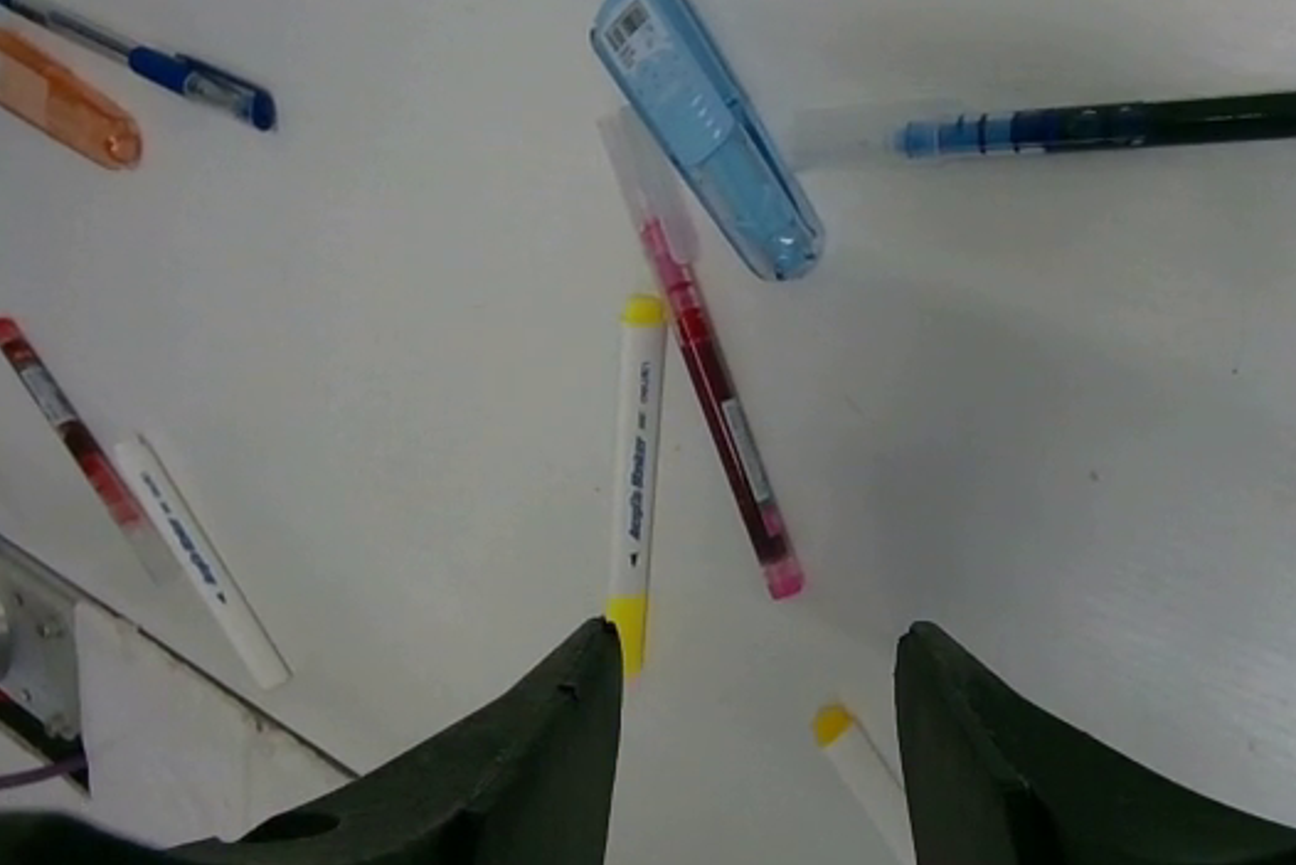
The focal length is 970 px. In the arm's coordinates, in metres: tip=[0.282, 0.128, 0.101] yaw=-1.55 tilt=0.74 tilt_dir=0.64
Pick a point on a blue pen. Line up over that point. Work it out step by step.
Blue pen: pixel (186, 77)
Spot straight below the gripper: (973, 470)
Gap right in the image: about -0.277 m
Gap up in the image: about 0.110 m
Image right, in the arm's axes = (cos(yaw), sin(yaw)) = (cos(-1.55), sin(-1.55)) = (0.021, -1.000)
Image up, in the arm's axes = (-sin(yaw), cos(yaw)) = (1.000, 0.021)
Move = gap right * image right + gap up * image up = -0.277 * (0.021, -1.000) + 0.110 * (1.000, 0.021) = (0.104, 0.279) m
Target = tip + move = (0.282, 0.128) + (0.104, 0.279) = (0.386, 0.407) m
Length of the move = sqrt(0.104^2 + 0.279^2) = 0.298 m
Lined up to begin with (within 0.02 m)? 0.298 >= 0.02, so no
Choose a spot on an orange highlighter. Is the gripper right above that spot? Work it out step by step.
Orange highlighter: pixel (33, 85)
Spot straight below the gripper: (973, 470)
Gap right in the image: about -0.359 m
Gap up in the image: about 0.111 m
Image right, in the arm's axes = (cos(yaw), sin(yaw)) = (cos(-1.55), sin(-1.55)) = (0.021, -1.000)
Image up, in the arm's axes = (-sin(yaw), cos(yaw)) = (1.000, 0.021)
Move = gap right * image right + gap up * image up = -0.359 * (0.021, -1.000) + 0.111 * (1.000, 0.021) = (0.103, 0.361) m
Target = tip + move = (0.282, 0.128) + (0.103, 0.361) = (0.385, 0.489) m
Length of the move = sqrt(0.103^2 + 0.361^2) = 0.375 m
Lined up (within 0.02 m)? 0.375 >= 0.02, so no
